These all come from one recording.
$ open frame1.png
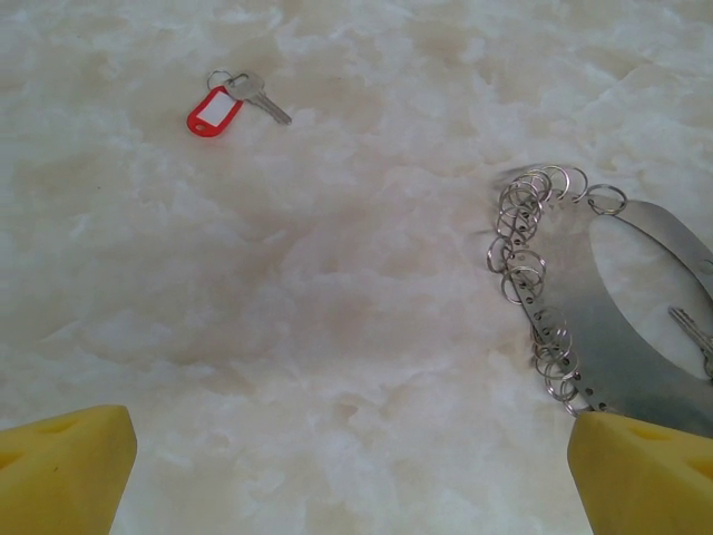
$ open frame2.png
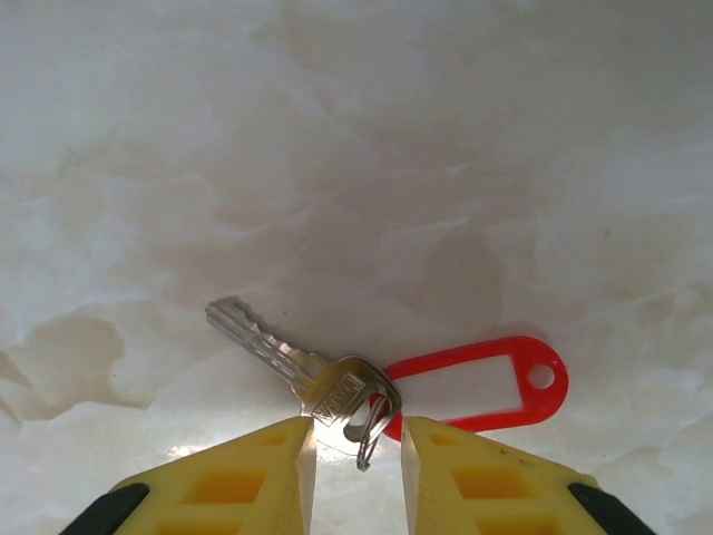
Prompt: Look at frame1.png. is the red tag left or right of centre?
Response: Left

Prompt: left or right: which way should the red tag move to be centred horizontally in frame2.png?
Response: Left

